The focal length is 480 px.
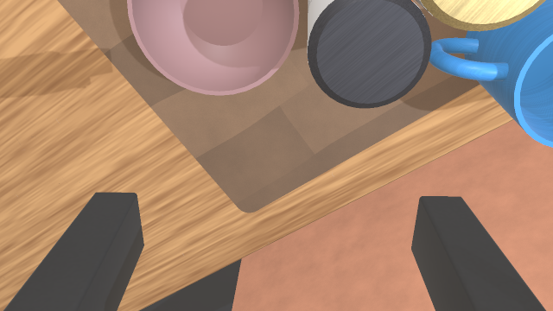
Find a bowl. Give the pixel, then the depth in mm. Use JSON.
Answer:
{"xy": [215, 41], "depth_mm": 336}

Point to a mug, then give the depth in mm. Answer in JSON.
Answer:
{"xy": [511, 67], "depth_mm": 255}

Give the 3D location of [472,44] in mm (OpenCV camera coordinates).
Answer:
(125, -71, 304)

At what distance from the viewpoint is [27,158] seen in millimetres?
397

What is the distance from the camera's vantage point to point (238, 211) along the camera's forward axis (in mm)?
409

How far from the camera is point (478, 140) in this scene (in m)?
0.995

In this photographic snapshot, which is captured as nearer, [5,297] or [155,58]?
[155,58]

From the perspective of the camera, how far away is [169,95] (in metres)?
0.362

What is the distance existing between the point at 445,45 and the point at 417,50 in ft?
0.364

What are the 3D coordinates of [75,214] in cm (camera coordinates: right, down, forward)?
(-17.7, 5.2, 42.1)

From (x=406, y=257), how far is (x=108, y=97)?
2.106 feet

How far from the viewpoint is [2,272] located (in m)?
0.459

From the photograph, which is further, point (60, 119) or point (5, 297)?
point (5, 297)

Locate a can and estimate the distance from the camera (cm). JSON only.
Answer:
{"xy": [367, 49], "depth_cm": 20.2}

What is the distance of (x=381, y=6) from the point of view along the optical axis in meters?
0.193

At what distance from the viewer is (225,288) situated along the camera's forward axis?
4.278 ft

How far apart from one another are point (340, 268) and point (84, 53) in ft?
2.312

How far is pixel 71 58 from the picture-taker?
1.160ft

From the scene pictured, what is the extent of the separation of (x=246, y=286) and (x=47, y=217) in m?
0.712

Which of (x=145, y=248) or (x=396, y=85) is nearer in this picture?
(x=396, y=85)
